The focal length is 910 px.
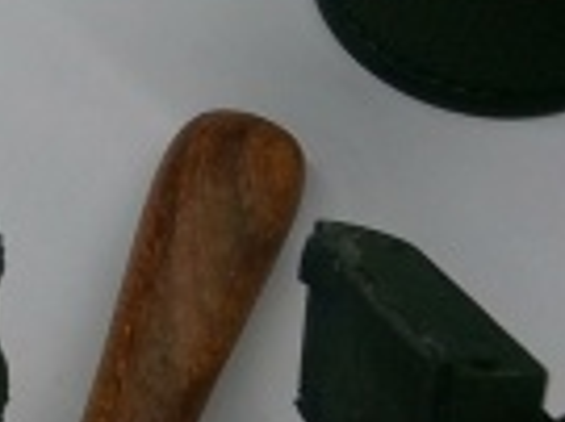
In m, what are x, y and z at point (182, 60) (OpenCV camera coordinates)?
(-0.025, -0.036, 0.220)

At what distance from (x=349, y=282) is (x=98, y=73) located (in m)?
0.138

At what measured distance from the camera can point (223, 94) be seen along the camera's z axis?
0.711 ft

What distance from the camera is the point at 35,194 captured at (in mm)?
197

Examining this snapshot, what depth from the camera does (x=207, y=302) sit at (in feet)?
0.552

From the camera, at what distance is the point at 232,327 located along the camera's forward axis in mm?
170

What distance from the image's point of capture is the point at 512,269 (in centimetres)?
20.6

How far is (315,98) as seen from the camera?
22.0 cm

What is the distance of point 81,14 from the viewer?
0.729 feet

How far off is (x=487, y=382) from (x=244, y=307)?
0.100 meters

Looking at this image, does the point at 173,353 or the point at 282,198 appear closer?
the point at 173,353

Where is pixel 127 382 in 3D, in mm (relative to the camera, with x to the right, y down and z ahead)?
(-27, 30, 157)

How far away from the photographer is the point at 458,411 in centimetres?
7.6

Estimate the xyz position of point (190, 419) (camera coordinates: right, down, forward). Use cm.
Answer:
(-1.6, 3.6, 15.8)

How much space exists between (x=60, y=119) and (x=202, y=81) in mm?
35

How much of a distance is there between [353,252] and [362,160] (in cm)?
11.8

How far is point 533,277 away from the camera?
8.10 inches

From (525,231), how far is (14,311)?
0.111 m
